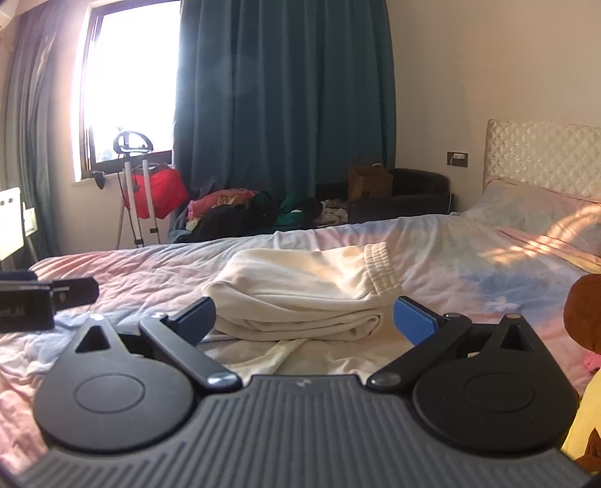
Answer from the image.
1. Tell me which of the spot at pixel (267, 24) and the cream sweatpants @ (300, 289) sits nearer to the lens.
the cream sweatpants @ (300, 289)
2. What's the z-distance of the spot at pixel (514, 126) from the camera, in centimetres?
97.1 cm
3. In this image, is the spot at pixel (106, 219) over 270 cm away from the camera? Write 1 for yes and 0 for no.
0
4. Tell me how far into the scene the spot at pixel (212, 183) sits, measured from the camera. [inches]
64.8 in
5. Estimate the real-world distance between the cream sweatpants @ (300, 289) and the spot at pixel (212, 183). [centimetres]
139.4 cm
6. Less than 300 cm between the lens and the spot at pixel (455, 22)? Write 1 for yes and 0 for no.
1
